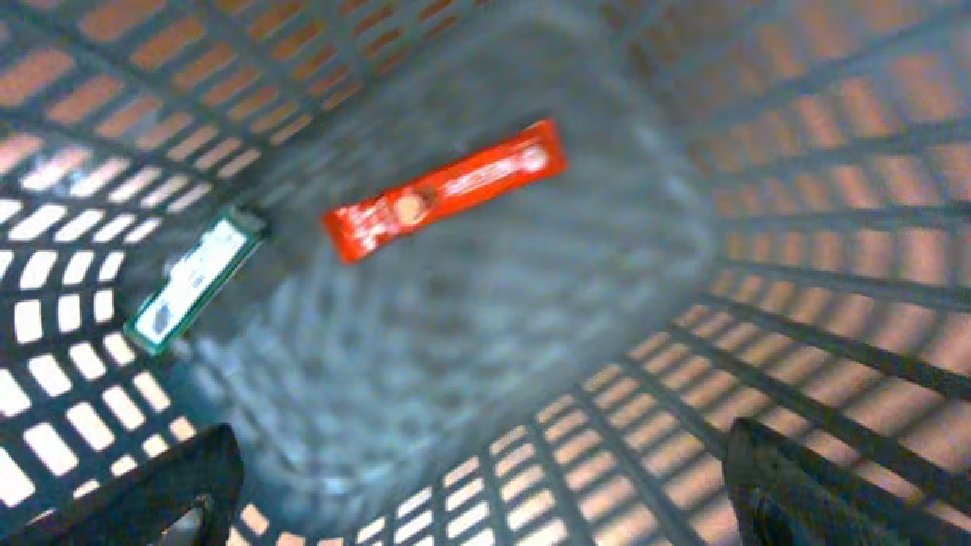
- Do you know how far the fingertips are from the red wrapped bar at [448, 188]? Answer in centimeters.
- 23.4 centimeters
